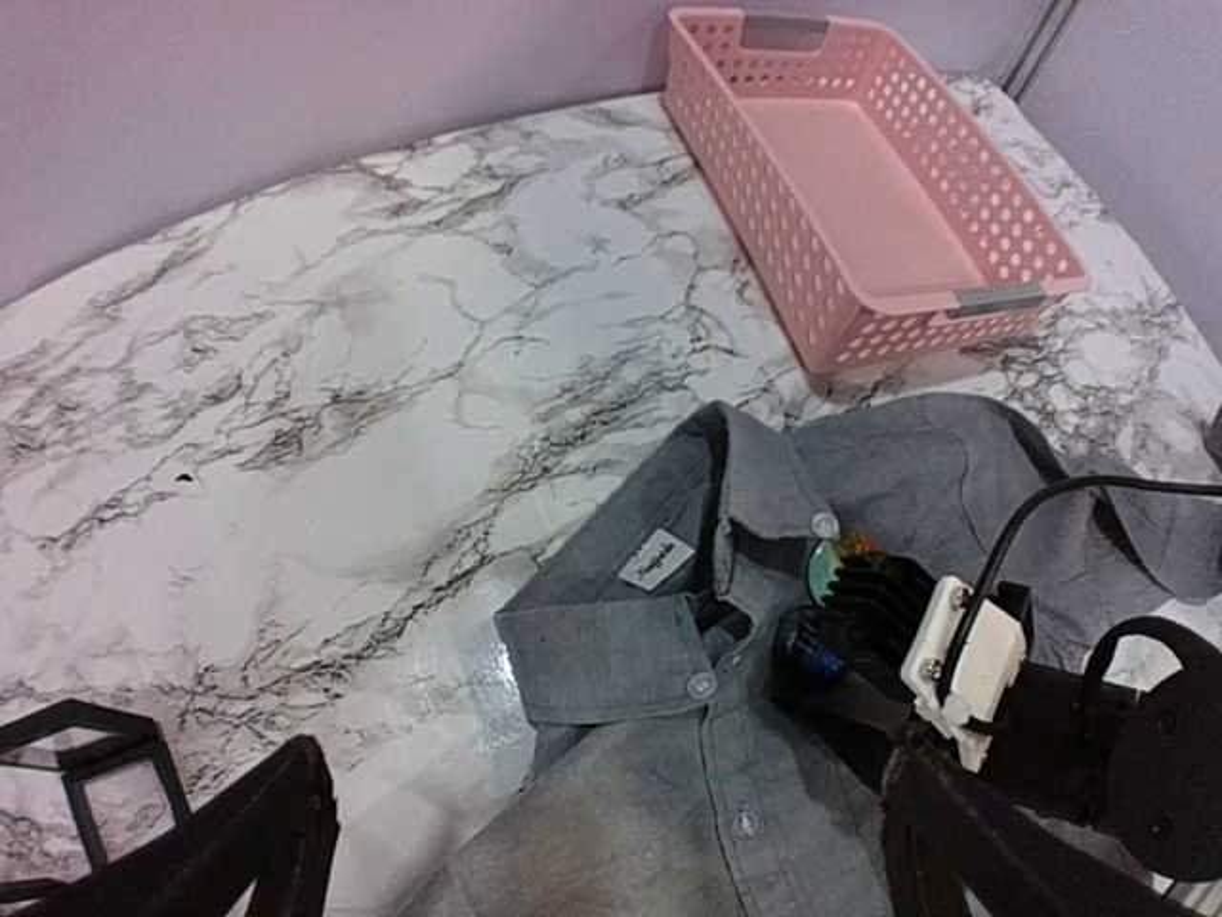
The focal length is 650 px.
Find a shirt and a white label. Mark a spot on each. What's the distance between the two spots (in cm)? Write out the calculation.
Shirt: at (680, 797), depth ~ 24.4 cm
White label: at (663, 553), depth ~ 31.3 cm
Offset across the image ~ 9.4 cm
Depth offset = 31.3 - 24.4 = 6.9 cm
Straight-line distance = sqrt(offset across the image**2 + depth offset**2) = sqrt(9.4**2 + 6.9**2) = 11.7 cm
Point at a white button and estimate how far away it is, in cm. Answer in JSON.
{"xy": [701, 686], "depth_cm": 24.1}
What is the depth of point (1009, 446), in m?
0.367
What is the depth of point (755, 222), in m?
0.383
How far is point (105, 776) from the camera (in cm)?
23.0
